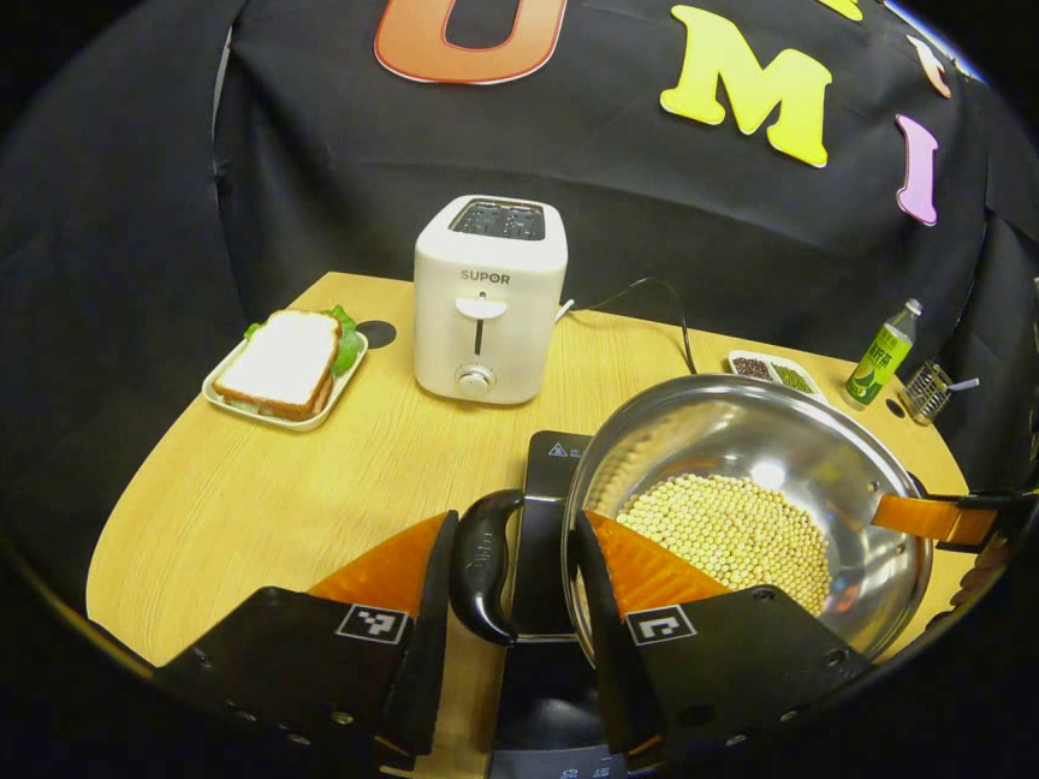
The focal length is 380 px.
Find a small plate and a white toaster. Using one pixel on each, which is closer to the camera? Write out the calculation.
Small plate: at (219, 402), depth ≈ 23.6 cm
White toaster: at (491, 248), depth ≈ 26.3 cm
Compare the depths: 23.6 < 26.3
Closer: small plate
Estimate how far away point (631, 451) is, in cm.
19.8
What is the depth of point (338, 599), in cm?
7.0
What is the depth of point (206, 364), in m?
0.471
